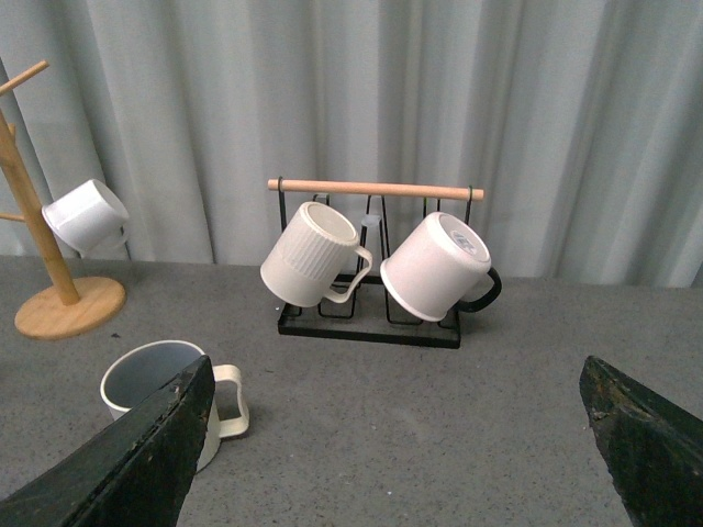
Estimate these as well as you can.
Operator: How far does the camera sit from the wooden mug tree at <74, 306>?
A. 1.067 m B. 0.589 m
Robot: B.
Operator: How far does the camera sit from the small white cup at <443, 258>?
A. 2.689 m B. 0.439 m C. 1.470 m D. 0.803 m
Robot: B.
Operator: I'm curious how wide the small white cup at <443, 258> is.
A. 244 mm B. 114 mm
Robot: B.
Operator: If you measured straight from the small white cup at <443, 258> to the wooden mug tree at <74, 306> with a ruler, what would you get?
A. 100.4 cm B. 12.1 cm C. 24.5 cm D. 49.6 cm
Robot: D.
